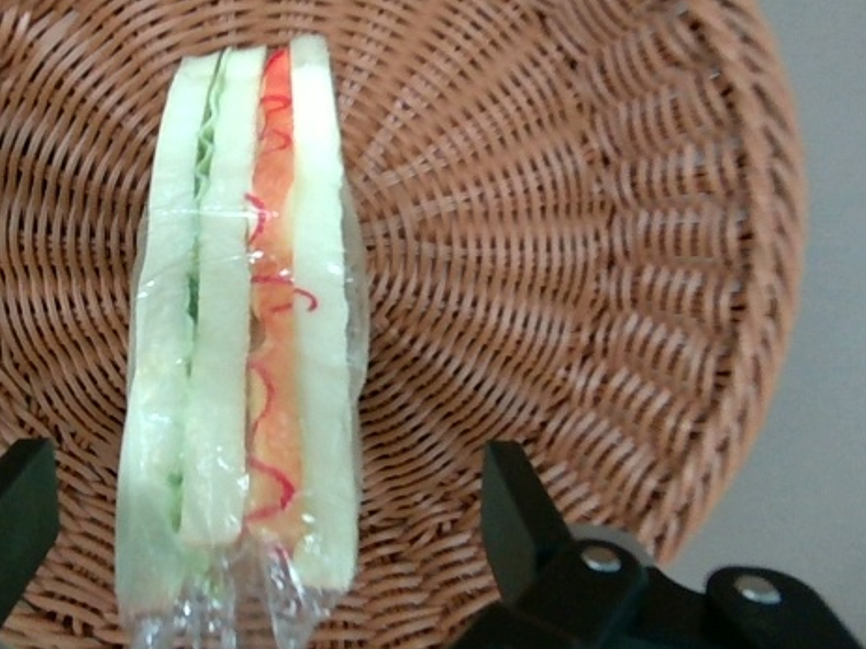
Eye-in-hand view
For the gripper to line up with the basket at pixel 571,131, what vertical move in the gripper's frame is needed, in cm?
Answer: 6.8 up
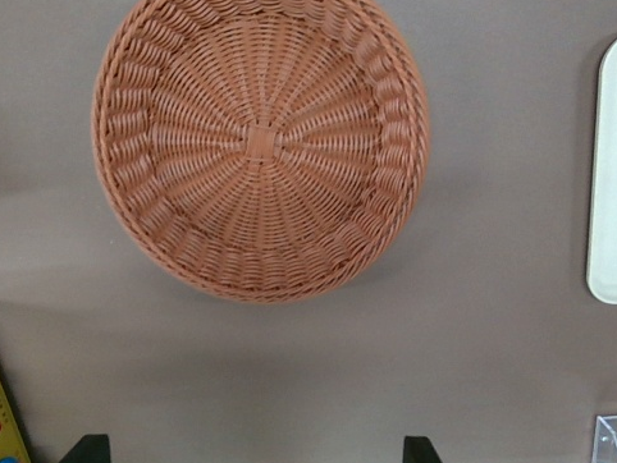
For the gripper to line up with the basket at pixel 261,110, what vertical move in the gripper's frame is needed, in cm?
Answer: 16.1 up
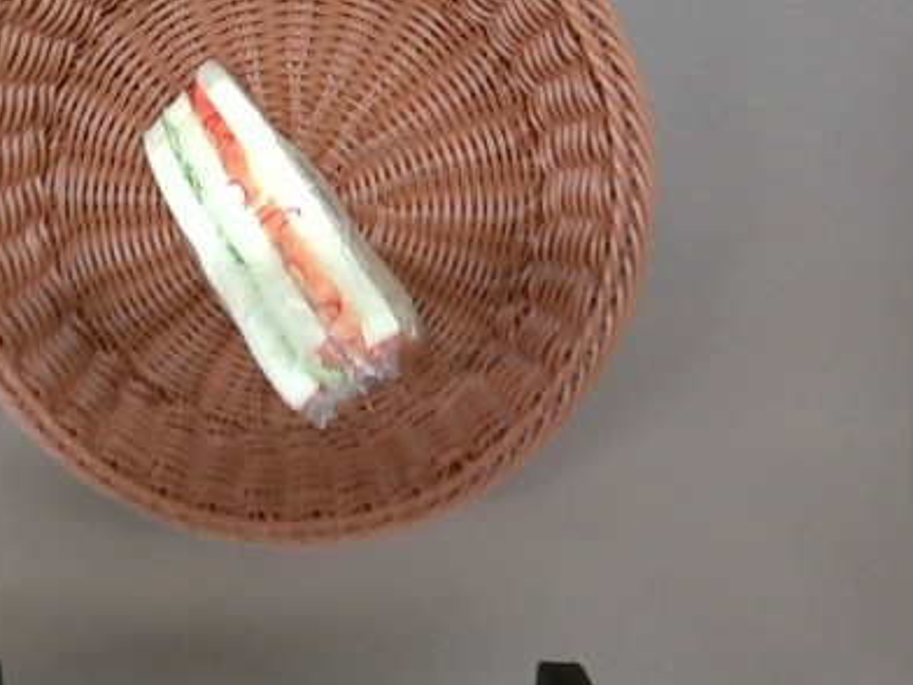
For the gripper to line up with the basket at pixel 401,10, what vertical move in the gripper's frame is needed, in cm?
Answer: 17.0 up
